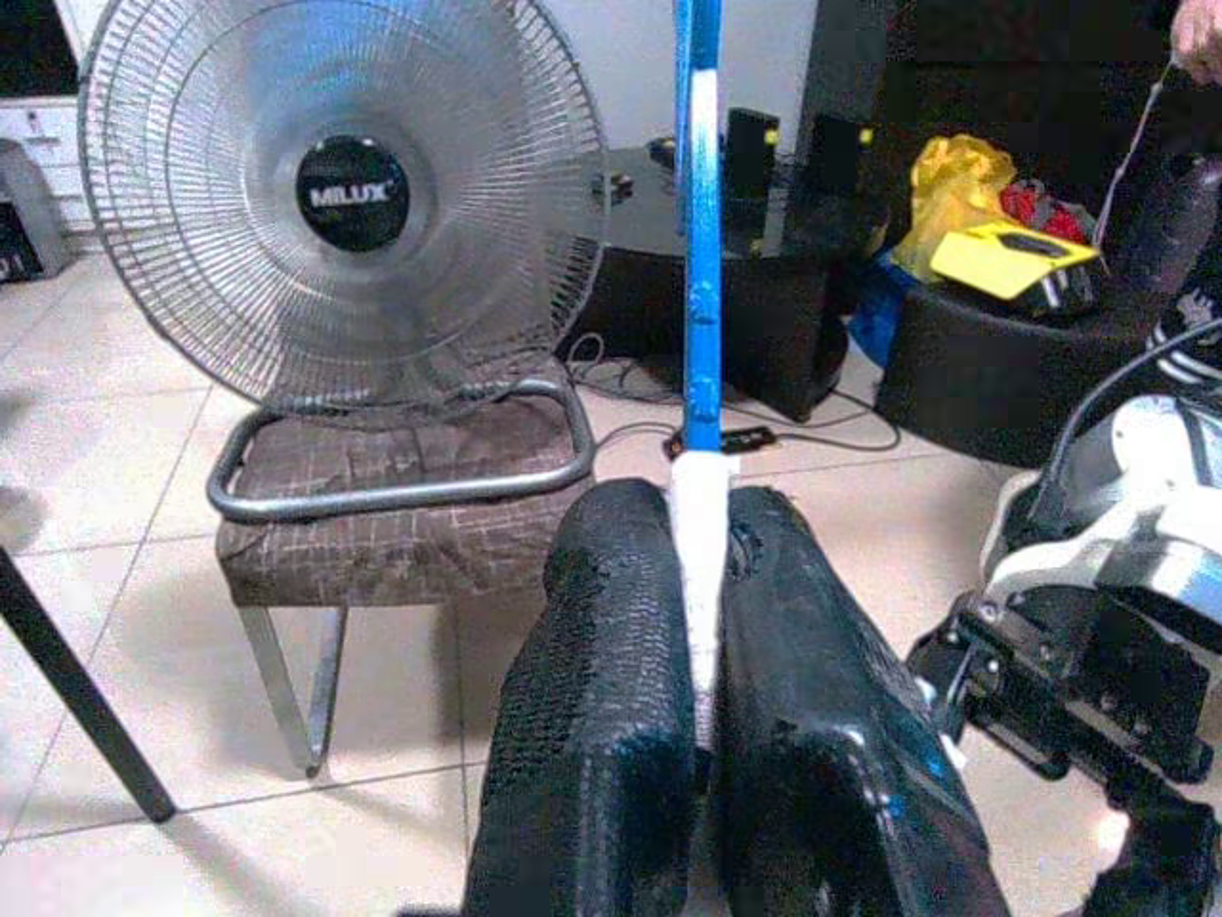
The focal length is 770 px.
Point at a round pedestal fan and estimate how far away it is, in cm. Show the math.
Position in the image: (350, 209)
Endpoints: (113, 260), (598, 260)
Size in pixels = 598 - 113 = 485 px
Actual size ≈ 45.8 cm
Depth = focal length · actual size / size in pixels = 770 · 45.8 / 485 = 72.7 cm
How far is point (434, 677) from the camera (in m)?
1.13
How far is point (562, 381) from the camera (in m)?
1.05
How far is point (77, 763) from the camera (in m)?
1.00
